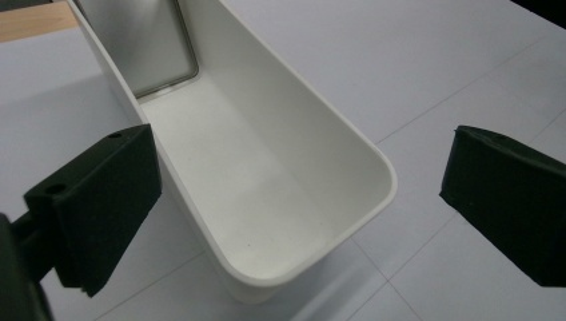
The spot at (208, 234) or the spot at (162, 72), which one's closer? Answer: spot at (208, 234)
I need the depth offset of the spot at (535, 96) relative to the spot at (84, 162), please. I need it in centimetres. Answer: 29.7
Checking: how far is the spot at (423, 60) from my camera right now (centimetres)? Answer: 37.3
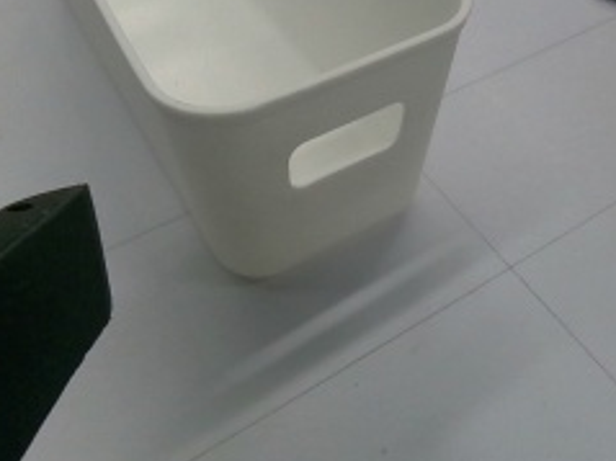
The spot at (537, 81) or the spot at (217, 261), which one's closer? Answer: spot at (217, 261)
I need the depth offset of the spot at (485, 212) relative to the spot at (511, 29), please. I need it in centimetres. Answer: -6.9
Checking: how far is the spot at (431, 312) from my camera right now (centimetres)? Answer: 20.6
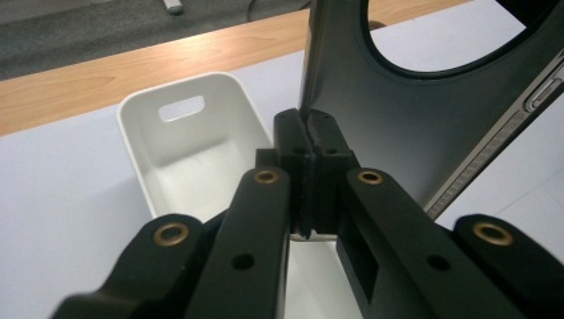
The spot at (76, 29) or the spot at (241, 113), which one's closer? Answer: spot at (241, 113)
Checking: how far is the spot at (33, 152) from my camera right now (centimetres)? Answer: 28.3
